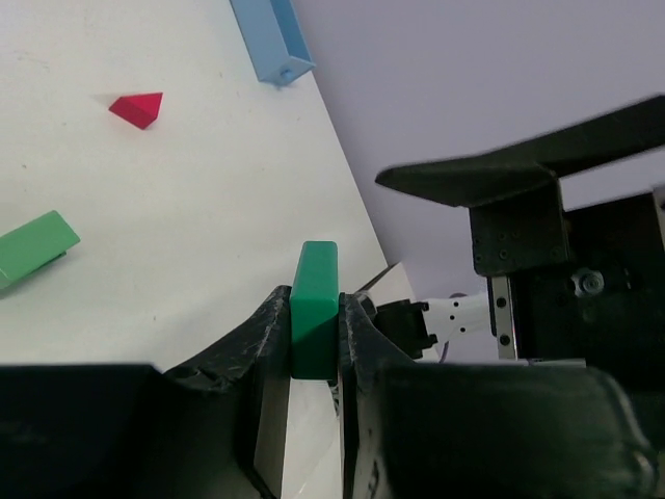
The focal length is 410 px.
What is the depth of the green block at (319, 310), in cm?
11.7
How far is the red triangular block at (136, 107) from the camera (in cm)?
44.8
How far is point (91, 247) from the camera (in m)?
0.383
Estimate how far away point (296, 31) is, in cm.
70.1
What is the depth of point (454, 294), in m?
0.851
